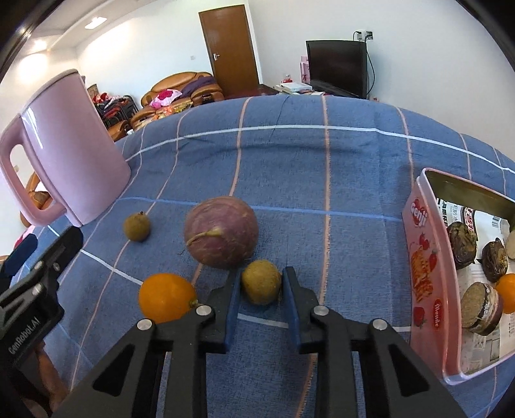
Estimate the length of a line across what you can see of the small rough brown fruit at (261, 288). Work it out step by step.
Physical span ~ 2.7 cm
Opposite edges: (261, 259), (261, 305)
Span in the image = 305 - 259 = 46 px
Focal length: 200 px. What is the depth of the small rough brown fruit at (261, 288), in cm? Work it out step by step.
Depth = focal length * physical span / span in the image = 200 * 2.7 / 46 = 11.7 cm
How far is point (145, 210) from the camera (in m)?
0.197
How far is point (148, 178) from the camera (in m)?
0.238
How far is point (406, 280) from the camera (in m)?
0.108
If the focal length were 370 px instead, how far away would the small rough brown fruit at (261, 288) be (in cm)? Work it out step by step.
Depth = focal length * physical span / span in the image = 370 * 2.7 / 46 = 21.7 cm
